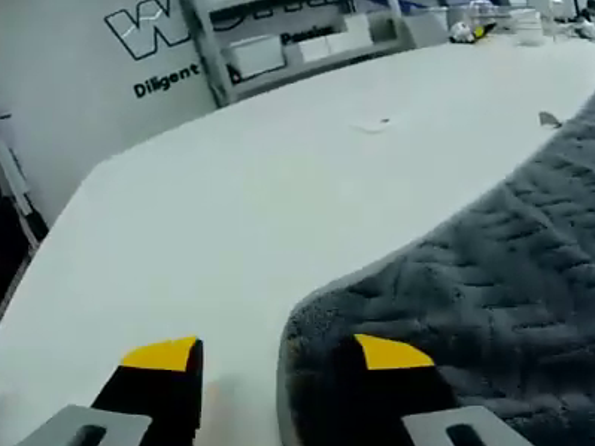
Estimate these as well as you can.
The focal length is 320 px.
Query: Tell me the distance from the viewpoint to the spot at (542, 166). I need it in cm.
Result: 19 cm
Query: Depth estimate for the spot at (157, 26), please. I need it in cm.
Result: 192 cm
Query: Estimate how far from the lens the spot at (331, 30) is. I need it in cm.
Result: 253 cm
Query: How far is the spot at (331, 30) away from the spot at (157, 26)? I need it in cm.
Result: 156 cm
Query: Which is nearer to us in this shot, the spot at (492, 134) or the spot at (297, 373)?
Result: the spot at (297, 373)
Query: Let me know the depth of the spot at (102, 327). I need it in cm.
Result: 18 cm
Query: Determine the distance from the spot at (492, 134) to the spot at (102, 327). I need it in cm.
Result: 37 cm
